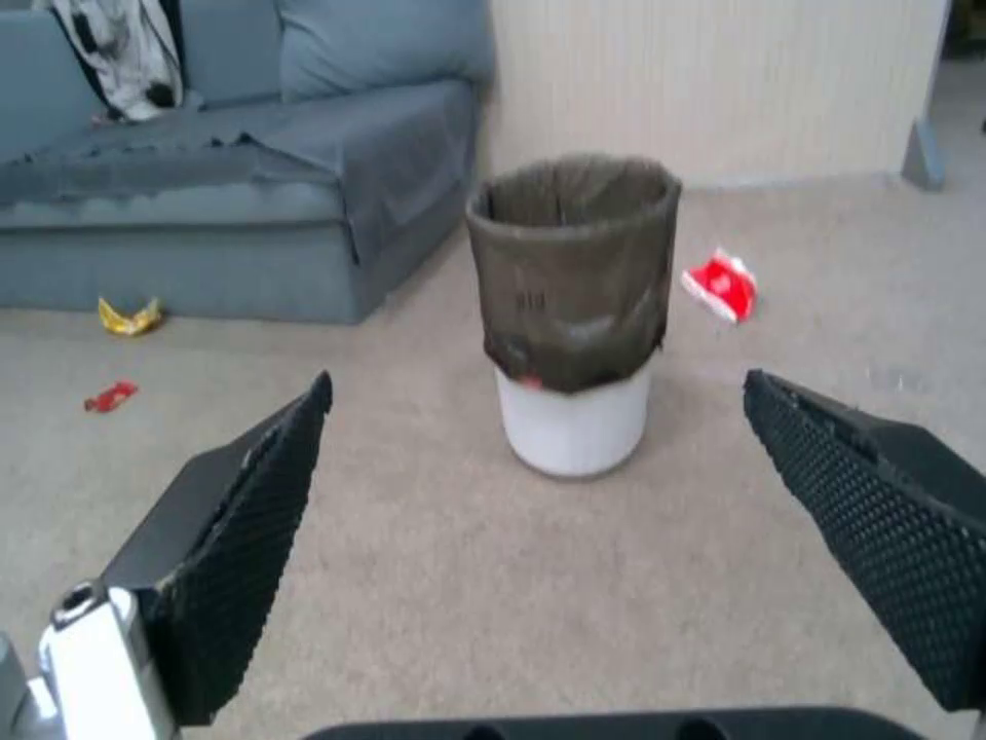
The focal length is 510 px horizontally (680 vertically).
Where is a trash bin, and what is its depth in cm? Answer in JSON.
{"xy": [573, 232], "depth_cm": 54.2}
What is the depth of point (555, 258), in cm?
55.9
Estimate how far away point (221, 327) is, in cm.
117.5
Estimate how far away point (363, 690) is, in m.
0.47
